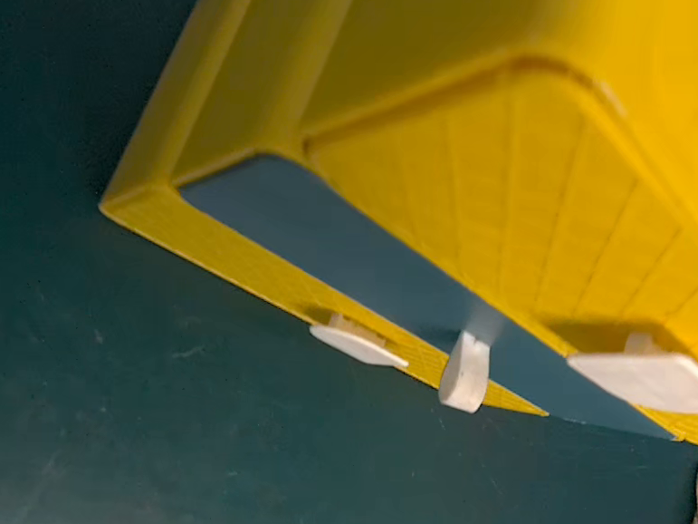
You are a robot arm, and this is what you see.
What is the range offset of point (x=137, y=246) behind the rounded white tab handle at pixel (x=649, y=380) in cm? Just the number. 14.2
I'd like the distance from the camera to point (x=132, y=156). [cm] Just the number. 24.7
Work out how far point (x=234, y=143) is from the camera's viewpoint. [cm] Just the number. 15.7
